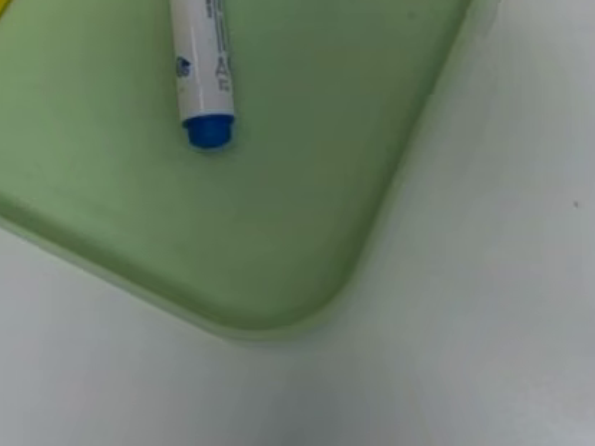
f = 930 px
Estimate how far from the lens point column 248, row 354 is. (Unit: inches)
roughly 11.1 inches
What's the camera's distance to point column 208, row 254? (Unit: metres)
roughly 0.283 metres
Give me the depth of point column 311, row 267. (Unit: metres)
roughly 0.279 metres
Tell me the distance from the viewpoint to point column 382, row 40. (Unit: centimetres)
roughly 28.0 centimetres
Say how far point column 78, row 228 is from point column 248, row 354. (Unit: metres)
roughly 0.067 metres
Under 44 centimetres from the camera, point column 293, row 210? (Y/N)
Y
